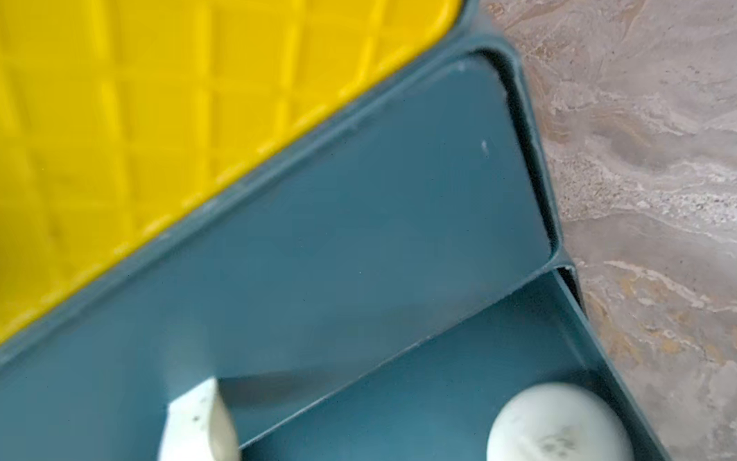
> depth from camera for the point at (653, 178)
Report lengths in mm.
About 196 millimeters.
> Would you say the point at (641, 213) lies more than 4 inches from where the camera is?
Yes.
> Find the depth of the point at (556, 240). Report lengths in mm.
About 110 millimeters.
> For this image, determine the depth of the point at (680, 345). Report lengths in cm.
About 16.1 centimeters.
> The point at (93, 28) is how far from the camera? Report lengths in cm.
About 5.3 centimeters.
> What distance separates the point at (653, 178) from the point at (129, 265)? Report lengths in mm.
About 206 millimeters.
